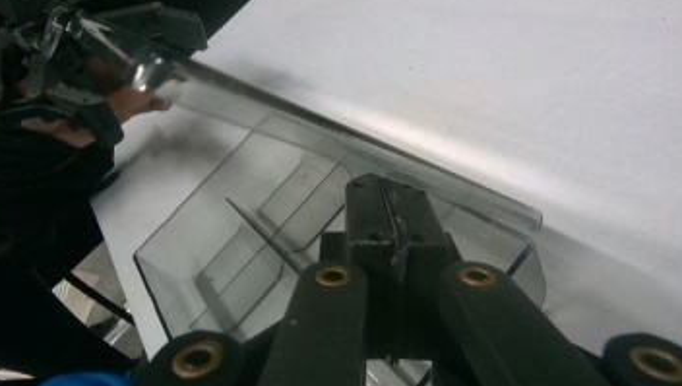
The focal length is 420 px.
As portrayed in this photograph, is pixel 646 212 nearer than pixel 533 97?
Yes

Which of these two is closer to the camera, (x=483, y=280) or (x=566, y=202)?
(x=483, y=280)

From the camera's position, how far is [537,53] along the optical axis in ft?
0.79

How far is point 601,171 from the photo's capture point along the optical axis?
182 millimetres

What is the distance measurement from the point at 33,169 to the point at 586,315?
1.353 ft

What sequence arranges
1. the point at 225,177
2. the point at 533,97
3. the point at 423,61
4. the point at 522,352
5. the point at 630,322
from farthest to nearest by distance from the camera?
the point at 423,61 → the point at 225,177 → the point at 533,97 → the point at 630,322 → the point at 522,352

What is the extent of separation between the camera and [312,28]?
407 mm

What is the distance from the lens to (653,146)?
177mm

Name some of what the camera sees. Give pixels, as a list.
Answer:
- lid [336, 138]

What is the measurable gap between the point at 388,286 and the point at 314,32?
364mm

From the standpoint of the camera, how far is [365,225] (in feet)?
0.29

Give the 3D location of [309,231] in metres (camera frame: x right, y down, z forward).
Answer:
(-0.019, 0.022, 0.245)

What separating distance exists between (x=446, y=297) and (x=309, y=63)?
12.98 inches

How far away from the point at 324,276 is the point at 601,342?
12.4 cm

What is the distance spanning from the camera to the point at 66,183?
1.267 feet

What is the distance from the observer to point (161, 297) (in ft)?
0.72

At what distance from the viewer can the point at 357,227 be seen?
0.09m

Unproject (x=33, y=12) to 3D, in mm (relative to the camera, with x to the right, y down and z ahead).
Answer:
(-205, -120, 276)
